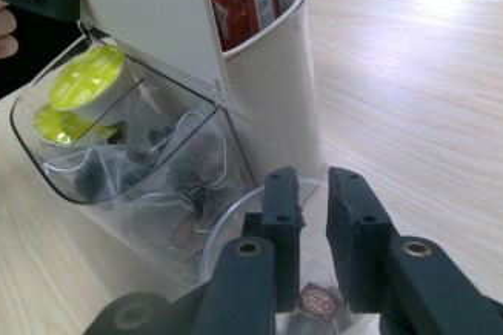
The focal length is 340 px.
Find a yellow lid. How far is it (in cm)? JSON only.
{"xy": [91, 71], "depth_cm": 20.0}
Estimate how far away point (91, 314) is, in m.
0.226
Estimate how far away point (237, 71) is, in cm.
14.3
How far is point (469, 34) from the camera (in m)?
0.340
